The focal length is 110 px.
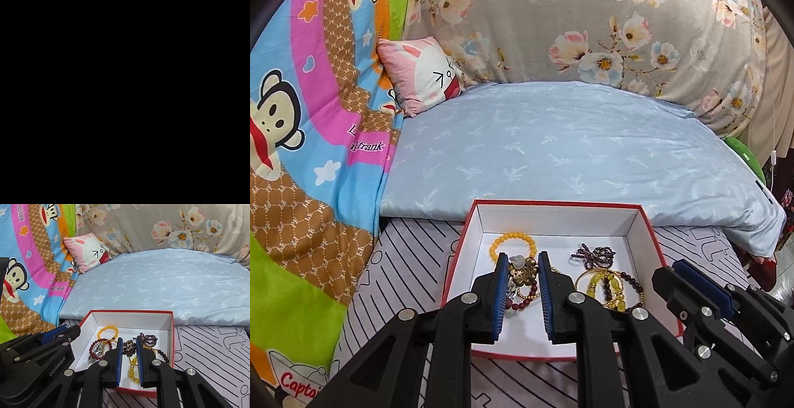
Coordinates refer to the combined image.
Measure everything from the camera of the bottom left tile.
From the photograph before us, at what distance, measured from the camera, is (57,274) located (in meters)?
0.57

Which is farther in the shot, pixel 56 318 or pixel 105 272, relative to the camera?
pixel 105 272

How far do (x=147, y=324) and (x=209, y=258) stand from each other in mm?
819

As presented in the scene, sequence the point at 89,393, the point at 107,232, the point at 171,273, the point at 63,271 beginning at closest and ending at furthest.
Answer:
1. the point at 89,393
2. the point at 171,273
3. the point at 63,271
4. the point at 107,232

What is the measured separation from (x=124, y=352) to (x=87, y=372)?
5.6cm

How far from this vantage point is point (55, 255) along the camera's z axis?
60.3 centimetres

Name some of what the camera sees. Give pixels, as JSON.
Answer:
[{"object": "yellow bead bracelet", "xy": [107, 330]}, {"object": "dark red bead bracelet", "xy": [95, 347]}, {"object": "yellow-stone bracelet", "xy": [131, 370]}, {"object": "purple bead strand", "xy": [148, 338]}]

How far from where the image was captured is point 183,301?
12.28 inches

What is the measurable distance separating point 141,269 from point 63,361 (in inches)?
23.53

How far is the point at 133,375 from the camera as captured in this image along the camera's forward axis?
0.660 feet

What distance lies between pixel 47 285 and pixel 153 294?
505 millimetres

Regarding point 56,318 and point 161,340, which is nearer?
point 161,340

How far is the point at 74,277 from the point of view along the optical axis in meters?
0.69

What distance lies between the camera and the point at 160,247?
2.859 feet

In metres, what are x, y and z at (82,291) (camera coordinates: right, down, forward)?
(-0.203, -0.073, 0.517)

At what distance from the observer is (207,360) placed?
0.18m

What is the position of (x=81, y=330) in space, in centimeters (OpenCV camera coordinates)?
(-11.6, 6.4, 28.1)

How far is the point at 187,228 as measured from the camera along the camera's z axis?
25.90 inches
